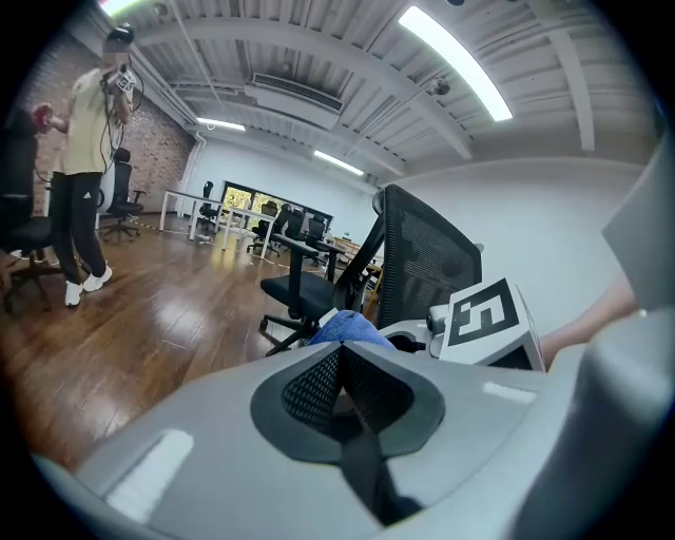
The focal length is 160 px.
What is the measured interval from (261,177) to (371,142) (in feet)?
10.217

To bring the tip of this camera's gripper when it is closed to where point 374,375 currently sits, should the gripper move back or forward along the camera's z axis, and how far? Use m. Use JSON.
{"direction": "back", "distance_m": 0.036}

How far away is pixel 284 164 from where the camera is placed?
13.071 ft

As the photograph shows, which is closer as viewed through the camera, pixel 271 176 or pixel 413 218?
pixel 413 218

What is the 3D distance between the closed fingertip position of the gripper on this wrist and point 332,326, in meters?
0.057

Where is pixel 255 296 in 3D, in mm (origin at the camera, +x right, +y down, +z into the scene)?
(-827, 321, 1485)

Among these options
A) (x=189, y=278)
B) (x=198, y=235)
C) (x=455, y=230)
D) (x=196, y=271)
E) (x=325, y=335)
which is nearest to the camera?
(x=325, y=335)

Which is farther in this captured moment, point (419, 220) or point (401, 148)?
point (401, 148)

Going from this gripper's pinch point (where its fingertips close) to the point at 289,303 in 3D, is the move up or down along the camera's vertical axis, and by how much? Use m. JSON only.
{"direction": "down", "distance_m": 0.136}

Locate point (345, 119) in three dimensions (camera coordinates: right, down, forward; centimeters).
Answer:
(14.1, -277.1, 240.9)

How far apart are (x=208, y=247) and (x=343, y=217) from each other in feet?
12.230

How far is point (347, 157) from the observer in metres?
3.767

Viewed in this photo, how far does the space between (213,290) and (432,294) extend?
5.510ft

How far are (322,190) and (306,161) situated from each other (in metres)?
0.950

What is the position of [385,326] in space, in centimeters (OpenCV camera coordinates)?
(7.3, 9.5, 23.1)

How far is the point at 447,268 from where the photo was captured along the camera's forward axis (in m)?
0.361

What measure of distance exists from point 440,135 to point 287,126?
10.862 feet

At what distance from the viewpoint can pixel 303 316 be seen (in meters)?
0.798

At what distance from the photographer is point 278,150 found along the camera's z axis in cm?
349.0

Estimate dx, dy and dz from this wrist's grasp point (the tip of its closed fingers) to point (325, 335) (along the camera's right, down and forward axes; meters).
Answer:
(-0.021, 0.022, 0.050)

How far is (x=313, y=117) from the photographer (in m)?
2.135

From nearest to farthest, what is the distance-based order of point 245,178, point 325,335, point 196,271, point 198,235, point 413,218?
point 325,335 → point 413,218 → point 196,271 → point 198,235 → point 245,178

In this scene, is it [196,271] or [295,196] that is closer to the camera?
[196,271]

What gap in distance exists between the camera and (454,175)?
212.6cm

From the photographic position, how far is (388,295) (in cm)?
24.2

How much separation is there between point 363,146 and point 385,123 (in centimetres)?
69.5

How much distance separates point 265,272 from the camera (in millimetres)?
2182
